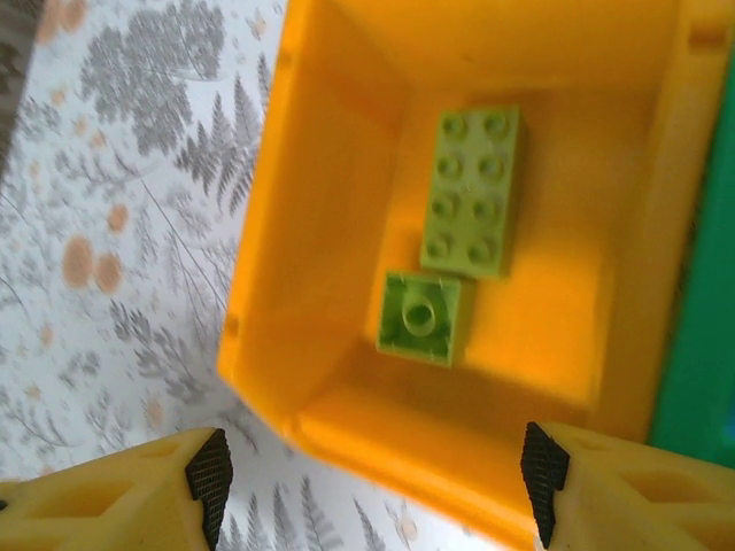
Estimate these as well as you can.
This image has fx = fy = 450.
(1) Give the depth of the long lime brick at 471,191 relative to the camera. Reply in plain English.
Solution: The distance between the camera and the long lime brick at 471,191 comes out to 17 cm.
(2) From the camera, how far is the surface at 275,68? Reply in plain English.
Solution: The surface at 275,68 has a depth from the camera of 15 cm.
(3) Going by depth from the camera, is the surface at 424,290 the nearer one relative to the surface at 216,317?
Solution: yes
(4) If I'm looking through this camera, how far away is the small upturned lime brick at 422,318? Reply in plain English.
Solution: From the lens, the small upturned lime brick at 422,318 is about 18 cm away.
(5) distance from camera to the surface at 547,47? Reply in plain English.
Solution: The surface at 547,47 is at a depth of 15 cm.
(6) Is the surface at 530,103 less than 8 cm out from the lens?
Solution: no
(7) How far is the surface at 578,249 from where the picture was taken? Reply in plain English.
Solution: The estimated depth of the surface at 578,249 from the camera is 17 cm.
